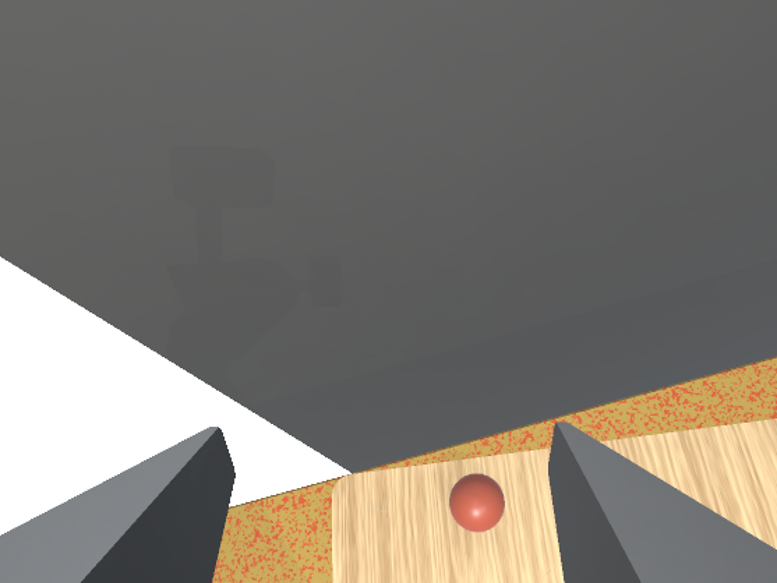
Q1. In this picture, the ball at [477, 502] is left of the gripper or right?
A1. Easy: right.

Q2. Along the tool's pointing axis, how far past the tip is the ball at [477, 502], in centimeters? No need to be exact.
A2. Approximately 14 centimeters.

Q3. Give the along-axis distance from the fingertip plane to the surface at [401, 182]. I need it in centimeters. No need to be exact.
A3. Roughly 29 centimeters.

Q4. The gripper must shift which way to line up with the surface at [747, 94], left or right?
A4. The answer is right.

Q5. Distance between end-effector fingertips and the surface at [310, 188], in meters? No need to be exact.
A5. roughly 0.28 meters

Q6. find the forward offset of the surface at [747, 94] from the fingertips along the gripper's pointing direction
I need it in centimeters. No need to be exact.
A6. It's 32 centimeters.

